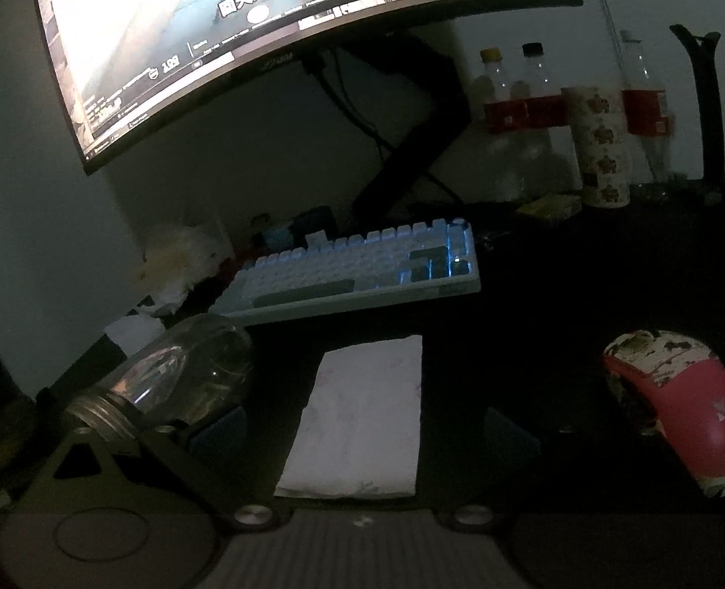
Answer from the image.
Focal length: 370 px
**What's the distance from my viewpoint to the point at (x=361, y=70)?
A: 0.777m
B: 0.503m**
B

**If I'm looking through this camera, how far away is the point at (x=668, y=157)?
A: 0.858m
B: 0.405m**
B

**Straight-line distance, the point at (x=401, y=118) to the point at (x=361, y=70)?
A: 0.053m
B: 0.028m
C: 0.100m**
C

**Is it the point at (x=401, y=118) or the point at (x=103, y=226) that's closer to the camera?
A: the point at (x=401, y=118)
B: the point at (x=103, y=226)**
A

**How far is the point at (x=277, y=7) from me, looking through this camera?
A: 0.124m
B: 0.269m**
B

